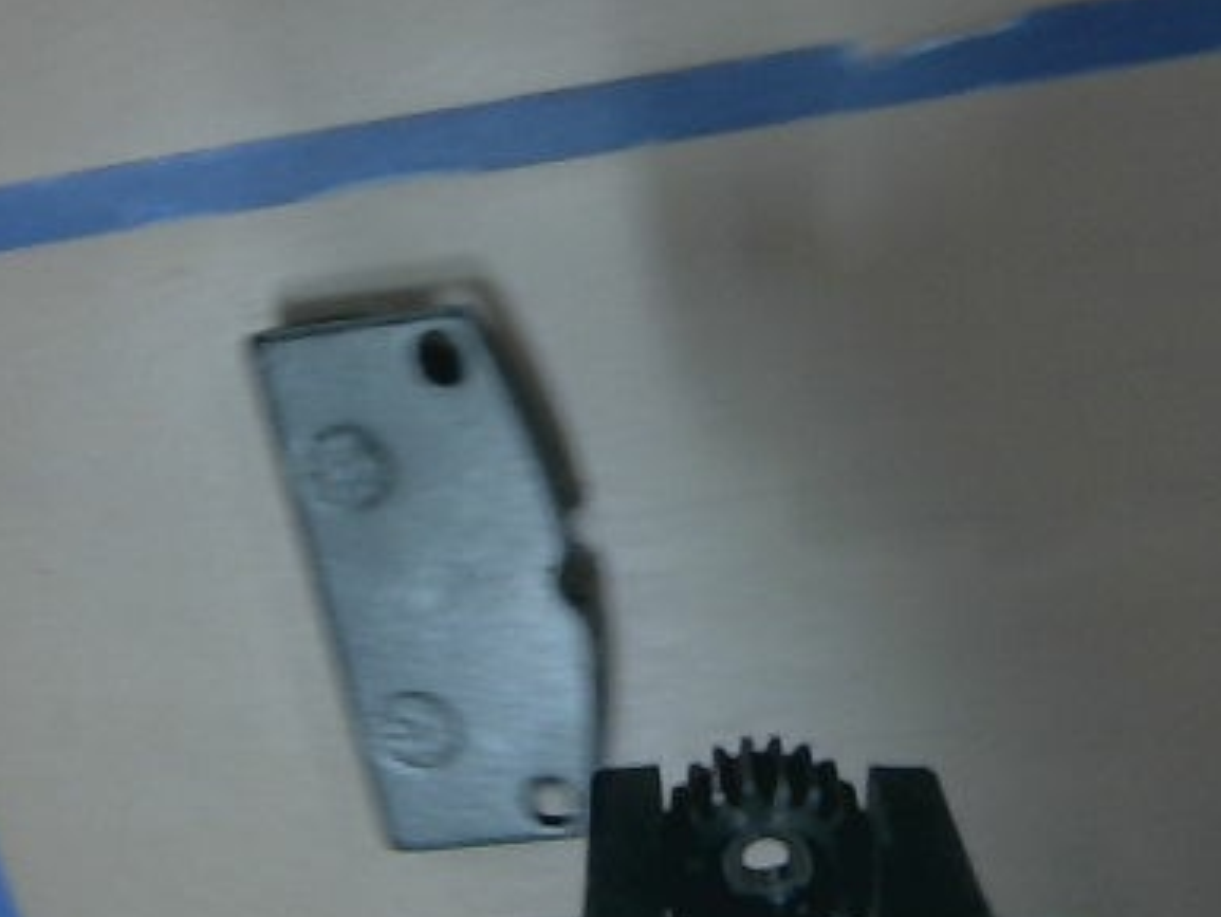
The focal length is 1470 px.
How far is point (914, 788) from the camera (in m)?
0.15
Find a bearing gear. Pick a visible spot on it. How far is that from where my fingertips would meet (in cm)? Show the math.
Where the fingertips would meet: pixel (763, 857), depth ≈ 16.0 cm
Bearing gear: pixel (762, 832), depth ≈ 14.4 cm
Ahead = object depth - fingertip depth = 14.4 - 16.0 = -1.6 cm
Right of the fingertips ≈ -0.1 cm
Down from the fingertips ≈ -0.8 cm
Distance = √(ahead² + right² + down²) = √((-1.6)² + (-0.1)² + (-0.8)²) = 1.8 cm
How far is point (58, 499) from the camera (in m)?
0.24
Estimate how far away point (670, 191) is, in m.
0.21
